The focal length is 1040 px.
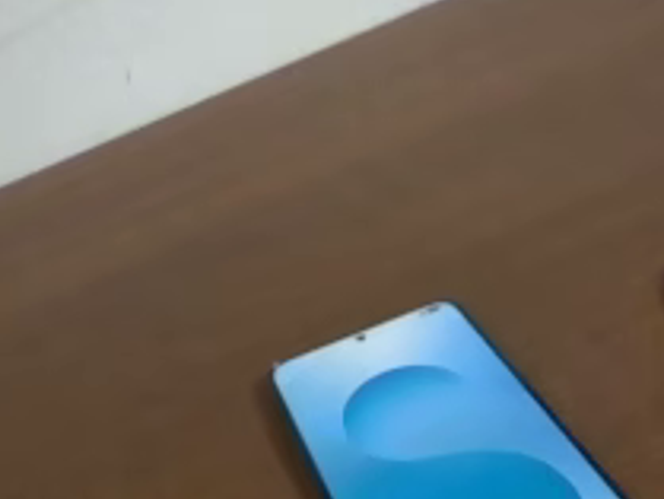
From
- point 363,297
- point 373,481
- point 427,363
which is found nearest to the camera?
point 373,481

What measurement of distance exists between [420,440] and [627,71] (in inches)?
10.43

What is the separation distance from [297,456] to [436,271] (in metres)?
0.109

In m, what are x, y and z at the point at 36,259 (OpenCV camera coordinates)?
(-0.153, 0.005, 0.520)

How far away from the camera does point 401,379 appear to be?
374 millimetres

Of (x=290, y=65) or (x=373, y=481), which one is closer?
(x=373, y=481)

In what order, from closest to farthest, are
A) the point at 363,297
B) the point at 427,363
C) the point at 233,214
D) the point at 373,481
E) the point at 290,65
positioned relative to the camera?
the point at 373,481 < the point at 427,363 < the point at 363,297 < the point at 233,214 < the point at 290,65

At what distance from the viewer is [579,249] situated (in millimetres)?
424

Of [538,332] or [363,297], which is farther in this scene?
[363,297]

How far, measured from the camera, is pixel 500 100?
54.7 cm

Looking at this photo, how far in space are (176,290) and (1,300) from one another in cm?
9.7

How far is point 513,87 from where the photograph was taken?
1.816 feet

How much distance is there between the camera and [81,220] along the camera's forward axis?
21.54 inches

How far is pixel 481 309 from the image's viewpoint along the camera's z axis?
0.404 metres

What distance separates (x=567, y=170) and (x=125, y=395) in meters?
0.215

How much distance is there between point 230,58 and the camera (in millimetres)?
644

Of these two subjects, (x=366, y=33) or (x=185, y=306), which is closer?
(x=185, y=306)

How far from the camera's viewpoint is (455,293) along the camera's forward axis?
0.417 m

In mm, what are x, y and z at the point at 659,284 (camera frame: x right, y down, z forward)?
(112, 12, 395)

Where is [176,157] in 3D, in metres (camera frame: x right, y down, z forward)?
(-0.089, -0.052, 0.584)

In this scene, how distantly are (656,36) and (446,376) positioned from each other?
10.85 inches

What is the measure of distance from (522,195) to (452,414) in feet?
0.471

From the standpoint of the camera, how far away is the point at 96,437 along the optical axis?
39.0 cm
